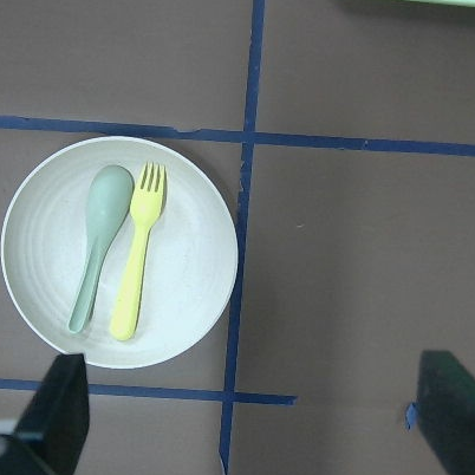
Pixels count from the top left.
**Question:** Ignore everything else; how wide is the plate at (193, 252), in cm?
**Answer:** ~19.9 centimeters.

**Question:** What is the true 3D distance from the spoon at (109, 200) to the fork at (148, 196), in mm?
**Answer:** ~33 millimeters.

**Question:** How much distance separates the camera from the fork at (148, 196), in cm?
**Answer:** ~46.3 centimeters.

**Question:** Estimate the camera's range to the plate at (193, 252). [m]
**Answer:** ~0.485 meters.

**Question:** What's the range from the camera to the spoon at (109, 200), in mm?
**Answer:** ~462 millimeters.

